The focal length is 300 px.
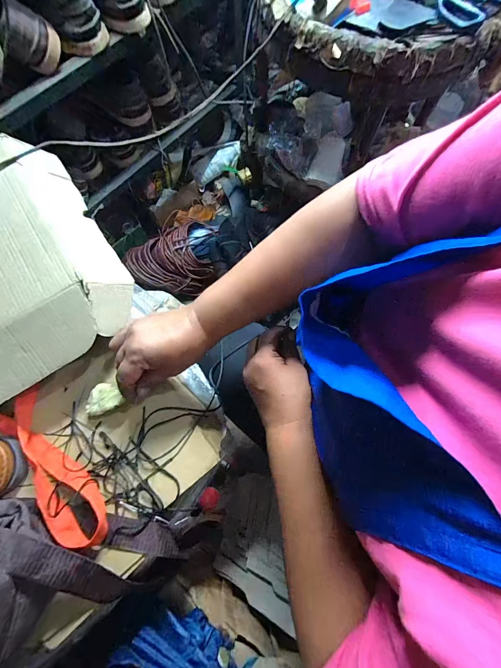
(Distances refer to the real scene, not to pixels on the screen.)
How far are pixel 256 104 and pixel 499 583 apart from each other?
82.4 centimetres

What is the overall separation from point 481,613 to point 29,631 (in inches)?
14.29

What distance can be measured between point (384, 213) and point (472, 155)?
2.52 inches

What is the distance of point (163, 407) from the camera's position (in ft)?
1.204

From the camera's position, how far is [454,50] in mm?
422

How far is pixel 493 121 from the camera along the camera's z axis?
0.602 feet

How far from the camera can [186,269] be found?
0.845 meters

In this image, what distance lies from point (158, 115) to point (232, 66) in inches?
11.43

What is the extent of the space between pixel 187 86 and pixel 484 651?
108.9cm

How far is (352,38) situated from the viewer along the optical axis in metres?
0.412

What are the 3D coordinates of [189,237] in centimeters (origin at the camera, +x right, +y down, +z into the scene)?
(-17.8, -28.4, 86.8)

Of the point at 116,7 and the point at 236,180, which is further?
the point at 236,180

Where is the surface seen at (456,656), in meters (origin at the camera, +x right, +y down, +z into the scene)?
(0.088, 0.137, 0.126)

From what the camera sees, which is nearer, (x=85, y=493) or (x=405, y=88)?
(x=85, y=493)

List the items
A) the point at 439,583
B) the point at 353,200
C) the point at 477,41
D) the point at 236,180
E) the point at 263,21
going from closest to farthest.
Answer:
the point at 439,583 → the point at 353,200 → the point at 477,41 → the point at 263,21 → the point at 236,180

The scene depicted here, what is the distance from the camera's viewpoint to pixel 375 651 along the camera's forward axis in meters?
0.187

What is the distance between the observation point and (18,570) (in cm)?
26.2

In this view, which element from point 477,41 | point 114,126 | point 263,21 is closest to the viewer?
point 477,41

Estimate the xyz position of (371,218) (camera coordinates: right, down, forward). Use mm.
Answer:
(104, -99, 254)

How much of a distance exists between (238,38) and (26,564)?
1.038 m

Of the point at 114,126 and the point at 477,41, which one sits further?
the point at 114,126

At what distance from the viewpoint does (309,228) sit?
276mm

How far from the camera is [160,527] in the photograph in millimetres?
328
